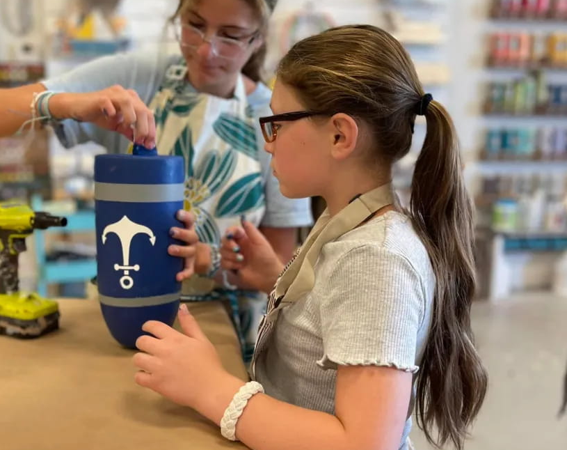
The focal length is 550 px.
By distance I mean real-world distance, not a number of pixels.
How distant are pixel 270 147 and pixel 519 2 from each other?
3775mm

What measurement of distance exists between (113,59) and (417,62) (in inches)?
119

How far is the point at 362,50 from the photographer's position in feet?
2.49

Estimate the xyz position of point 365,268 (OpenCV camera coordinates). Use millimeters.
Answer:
(99, 53, 671)

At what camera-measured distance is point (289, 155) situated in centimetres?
80

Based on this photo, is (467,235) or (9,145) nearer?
(467,235)

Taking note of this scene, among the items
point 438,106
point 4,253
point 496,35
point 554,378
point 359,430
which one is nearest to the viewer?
point 359,430

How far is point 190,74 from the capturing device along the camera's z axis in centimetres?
120

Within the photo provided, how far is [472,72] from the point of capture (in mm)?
4033

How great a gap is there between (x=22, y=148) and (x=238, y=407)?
315 centimetres

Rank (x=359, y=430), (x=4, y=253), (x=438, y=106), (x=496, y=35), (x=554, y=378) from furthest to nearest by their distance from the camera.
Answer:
(x=496, y=35) → (x=554, y=378) → (x=4, y=253) → (x=438, y=106) → (x=359, y=430)

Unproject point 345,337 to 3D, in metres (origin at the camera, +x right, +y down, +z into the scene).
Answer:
(0.07, 0.13, 0.65)

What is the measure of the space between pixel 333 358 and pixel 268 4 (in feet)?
2.64

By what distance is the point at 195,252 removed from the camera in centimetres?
93

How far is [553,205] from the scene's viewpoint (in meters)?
4.13

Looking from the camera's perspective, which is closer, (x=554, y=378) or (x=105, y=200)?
(x=105, y=200)

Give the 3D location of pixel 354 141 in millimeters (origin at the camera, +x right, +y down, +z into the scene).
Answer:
(96, -113, 753)

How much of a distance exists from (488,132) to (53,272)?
10.2ft

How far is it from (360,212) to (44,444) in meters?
0.49

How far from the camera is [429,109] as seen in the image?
79 centimetres

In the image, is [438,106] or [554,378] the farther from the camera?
[554,378]

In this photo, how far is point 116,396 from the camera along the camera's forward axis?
2.53ft

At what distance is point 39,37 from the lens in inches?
131
